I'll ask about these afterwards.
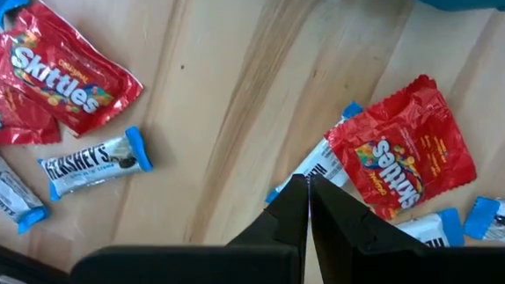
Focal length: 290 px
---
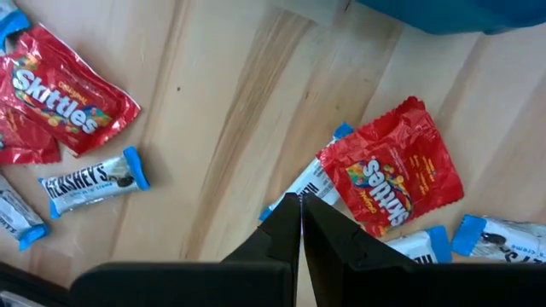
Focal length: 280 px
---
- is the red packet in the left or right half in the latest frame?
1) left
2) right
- 2
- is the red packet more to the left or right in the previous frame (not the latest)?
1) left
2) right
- 2
